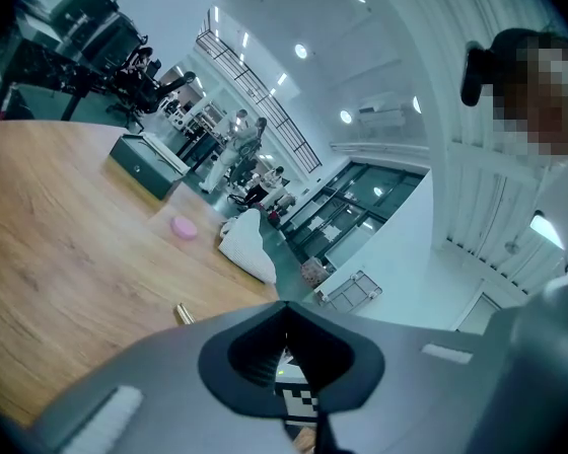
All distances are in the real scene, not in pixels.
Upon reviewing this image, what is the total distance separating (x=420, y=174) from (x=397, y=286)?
10.798ft

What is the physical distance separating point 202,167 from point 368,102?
477.9 centimetres

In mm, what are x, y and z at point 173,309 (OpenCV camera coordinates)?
(-198, 150, 221)

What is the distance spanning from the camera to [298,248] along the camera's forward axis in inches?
176.91

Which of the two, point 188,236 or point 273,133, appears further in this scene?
point 273,133

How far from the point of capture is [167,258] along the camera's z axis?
294 millimetres

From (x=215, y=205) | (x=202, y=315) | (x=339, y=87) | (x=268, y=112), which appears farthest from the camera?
(x=268, y=112)

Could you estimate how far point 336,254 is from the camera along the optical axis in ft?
12.38

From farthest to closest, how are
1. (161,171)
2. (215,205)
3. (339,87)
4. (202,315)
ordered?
1. (339,87)
2. (215,205)
3. (161,171)
4. (202,315)

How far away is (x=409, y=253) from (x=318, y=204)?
327.6 centimetres

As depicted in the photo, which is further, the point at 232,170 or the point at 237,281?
the point at 232,170

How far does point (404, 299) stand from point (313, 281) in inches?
69.55

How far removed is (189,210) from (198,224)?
0.08 m

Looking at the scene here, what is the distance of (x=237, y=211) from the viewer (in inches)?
118.94

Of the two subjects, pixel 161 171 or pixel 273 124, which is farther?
pixel 273 124

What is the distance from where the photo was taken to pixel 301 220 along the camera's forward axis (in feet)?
17.01

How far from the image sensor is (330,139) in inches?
214.10

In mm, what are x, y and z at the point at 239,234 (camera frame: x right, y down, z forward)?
(-167, 29, 565)

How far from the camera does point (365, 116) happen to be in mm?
3667

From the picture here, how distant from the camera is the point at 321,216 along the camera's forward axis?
4793 millimetres

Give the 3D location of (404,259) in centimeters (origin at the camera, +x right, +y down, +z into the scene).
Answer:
(218.5, 60.6, 234.0)

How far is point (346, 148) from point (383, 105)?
80.94 inches

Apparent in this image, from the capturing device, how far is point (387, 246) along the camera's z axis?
105.77 inches
